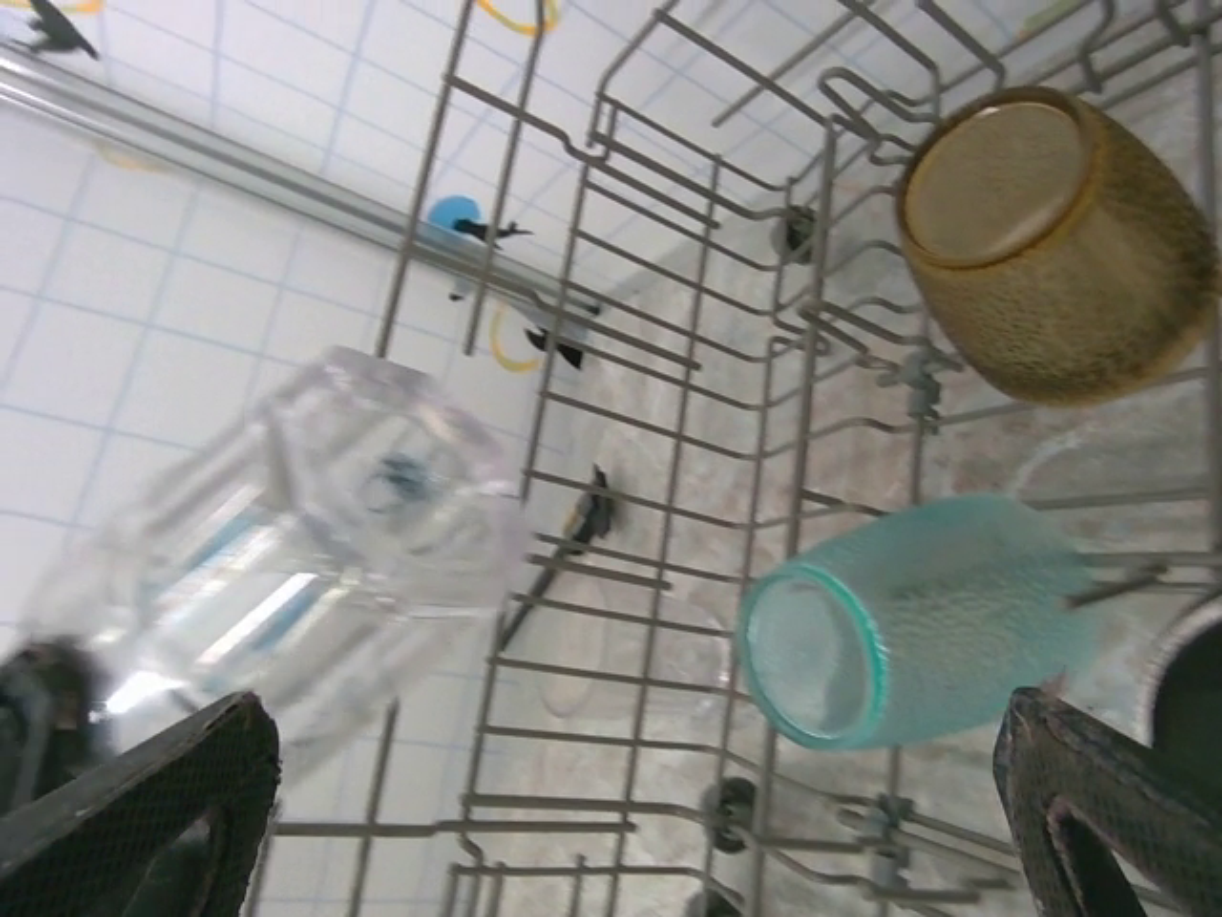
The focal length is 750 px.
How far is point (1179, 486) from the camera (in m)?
0.26
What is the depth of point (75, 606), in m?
0.16
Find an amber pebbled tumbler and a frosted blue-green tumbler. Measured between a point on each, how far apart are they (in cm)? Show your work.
Amber pebbled tumbler: pixel (1060, 239), depth ~ 17.5 cm
Frosted blue-green tumbler: pixel (917, 621), depth ~ 20.3 cm
Difference in the image plane ~ 9.9 cm
Depth difference = 20.3 - 17.5 = 2.8 cm
Total distance = sqrt(difference in the image plane**2 + depth difference**2) = sqrt(9.9**2 + 2.8**2) = 10.3 cm
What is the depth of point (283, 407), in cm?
14.5
